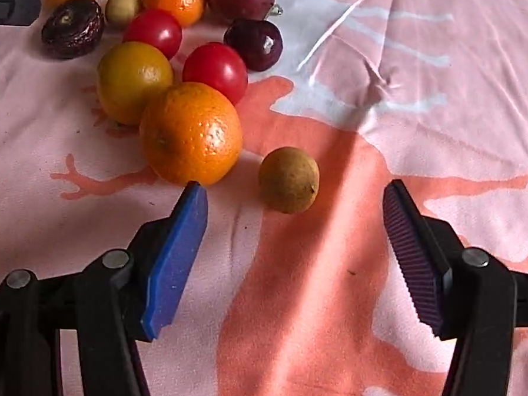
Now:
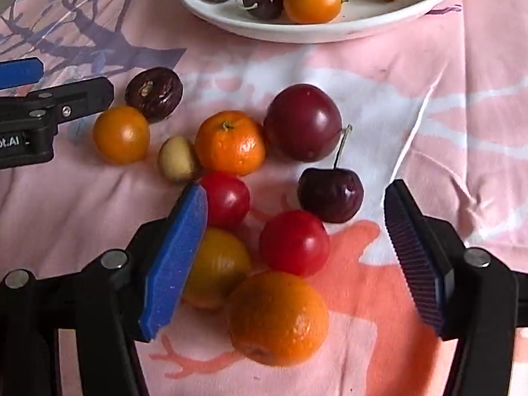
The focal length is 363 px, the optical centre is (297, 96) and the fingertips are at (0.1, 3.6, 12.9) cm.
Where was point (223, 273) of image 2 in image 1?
[146, 85]
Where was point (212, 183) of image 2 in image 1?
[151, 19]
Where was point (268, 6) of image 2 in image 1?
out of view
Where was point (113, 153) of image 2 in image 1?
out of view
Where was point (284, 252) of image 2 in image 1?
[205, 71]
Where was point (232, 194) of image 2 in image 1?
[168, 32]
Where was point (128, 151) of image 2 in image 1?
out of view
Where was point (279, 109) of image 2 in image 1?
out of view
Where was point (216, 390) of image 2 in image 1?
[107, 211]
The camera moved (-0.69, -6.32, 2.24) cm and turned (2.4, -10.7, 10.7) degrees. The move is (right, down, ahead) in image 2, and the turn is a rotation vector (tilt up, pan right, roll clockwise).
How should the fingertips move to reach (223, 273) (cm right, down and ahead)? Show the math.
Match in image 1: (146, 85)
Lens distortion: too large to triangulate
Estimated depth ≈ 13.0 cm
Right of the camera ≈ -2.9 cm
Down from the camera ≈ 7.1 cm
From the fingertips = (right, down, depth) − fingertips = (-2.9, 7.1, 13.0) − (0.1, 3.6, 12.9) = (-3.0, 3.5, 0.1) cm
Between the fingers? no
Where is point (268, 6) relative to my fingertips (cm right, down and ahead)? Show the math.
Match in image 1: out of view, so can't triangulate
Estimated depth ≈ 25.3 cm
Right of the camera = (x − centre x) × depth ÷ focal length = (268 − 297) × 25.3 ÷ 363 = -2.0 cm
Down from the camera = (y − centre y) × depth ÷ focal length = (6 − 96) × 25.3 ÷ 363 = -6.3 cm
From the fingertips = (right, down, depth) − fingertips = (-2.0, -6.3, 25.3) − (0.1, 3.6, 12.9) = (-2.1, -9.9, 12.4) cm
Between the fingers? no
